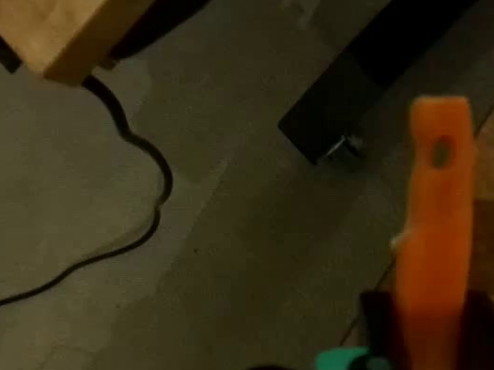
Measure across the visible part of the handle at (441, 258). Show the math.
Physical span: about 1.6 cm
Opposite edges: (395, 254), (470, 262)
Apparent span = sqrt((470 - 395)^2 + (262 - 254)^2) = 75 px
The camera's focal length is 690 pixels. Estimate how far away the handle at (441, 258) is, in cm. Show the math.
Distance = focal length * physical span / apparent span = 690 * 1.6 / 75 = 14.7 cm
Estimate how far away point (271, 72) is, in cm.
100.3
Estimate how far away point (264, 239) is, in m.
1.026
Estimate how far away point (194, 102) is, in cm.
103.3
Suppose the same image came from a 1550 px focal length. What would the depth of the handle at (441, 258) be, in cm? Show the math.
Distance = focal length * physical span / apparent span = 1550 * 1.6 / 75 = 33.1 cm
